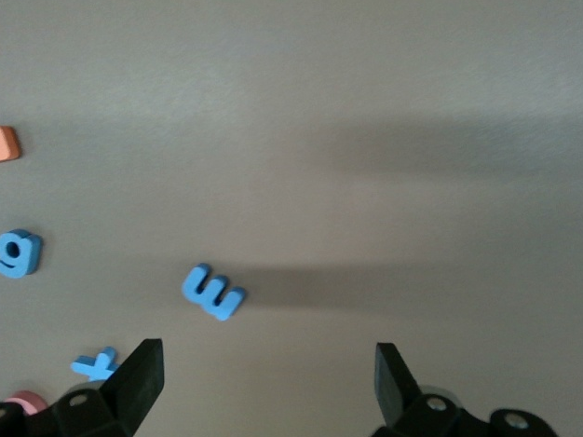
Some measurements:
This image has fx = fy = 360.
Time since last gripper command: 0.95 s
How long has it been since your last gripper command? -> It has been 0.95 s since my last gripper command.
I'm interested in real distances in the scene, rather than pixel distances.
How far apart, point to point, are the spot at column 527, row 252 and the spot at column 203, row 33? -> About 230 mm
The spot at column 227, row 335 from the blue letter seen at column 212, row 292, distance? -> About 38 mm
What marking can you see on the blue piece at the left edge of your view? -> It has a dark round dot and a thin curved line, a bit like an eye and a smile.
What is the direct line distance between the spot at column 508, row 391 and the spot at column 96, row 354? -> About 292 mm
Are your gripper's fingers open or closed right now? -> My gripper is open, with a wide gap between its two fingers.
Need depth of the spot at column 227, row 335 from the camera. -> About 249 mm
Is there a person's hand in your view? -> No, there isn't.
